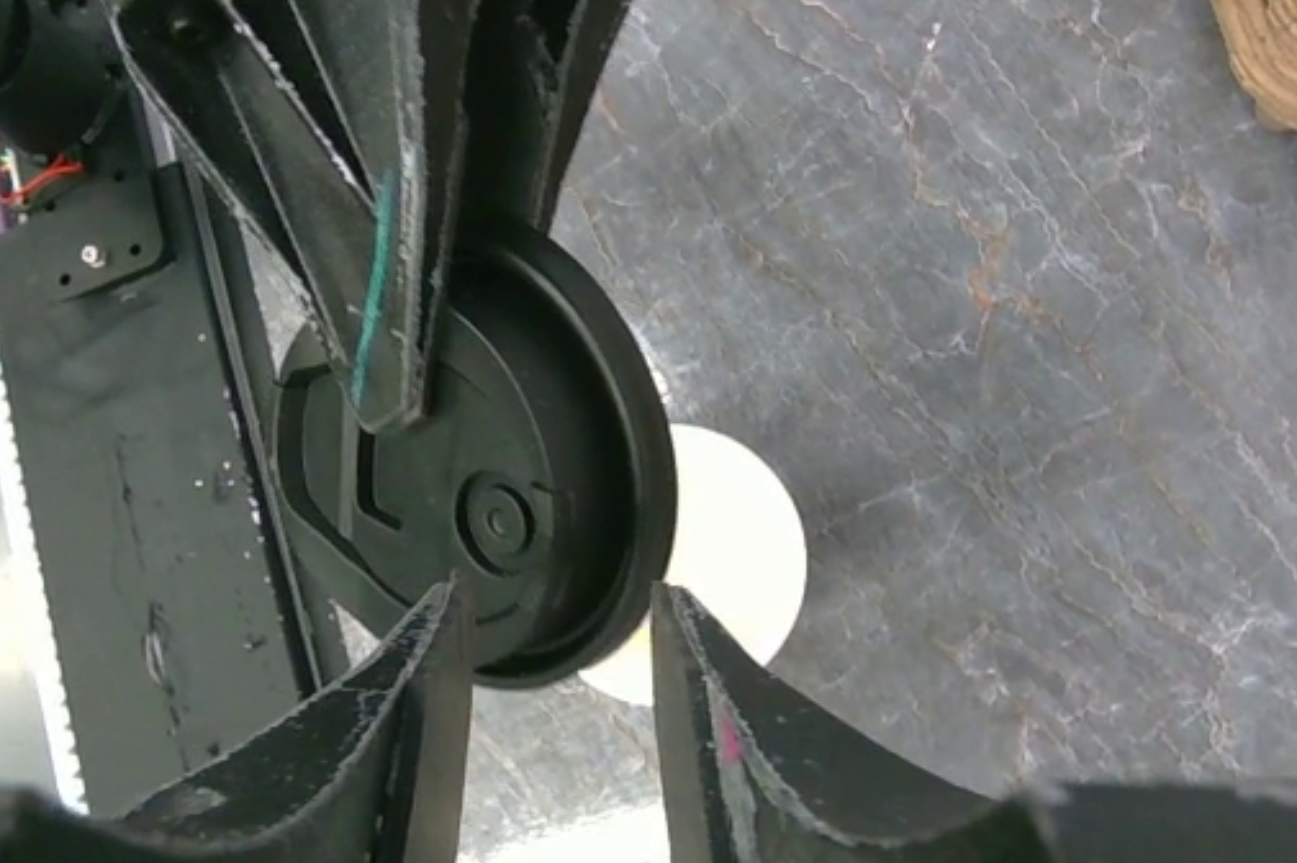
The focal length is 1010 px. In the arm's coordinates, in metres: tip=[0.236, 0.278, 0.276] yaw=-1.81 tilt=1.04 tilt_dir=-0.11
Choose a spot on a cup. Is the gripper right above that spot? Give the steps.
Cup: at (746, 538)
Spot straight below the gripper: (589, 610)
Offset right in the image ≈ 0.021 m
Offset up in the image ≈ 0.026 m
Image right, in the arm's axes = (cos(yaw), sin(yaw)) = (cos(-1.81), sin(-1.81)) = (-0.237, -0.972)
Image up, in the arm's axes = (-sin(yaw), cos(yaw)) = (0.972, -0.237)
Move = offset right × image right + offset up × image up = 0.021 × (-0.237, -0.972) + 0.026 × (0.972, -0.237) = (0.020, -0.027) m
Target = tip + move = (0.236, 0.278) + (0.020, -0.027) = (0.256, 0.251) m
Distance to move = √(0.020² + (-0.027)²) = 0.034 m
Lined up (within 0.02 m)? 0.034 ≥ 0.02, so no
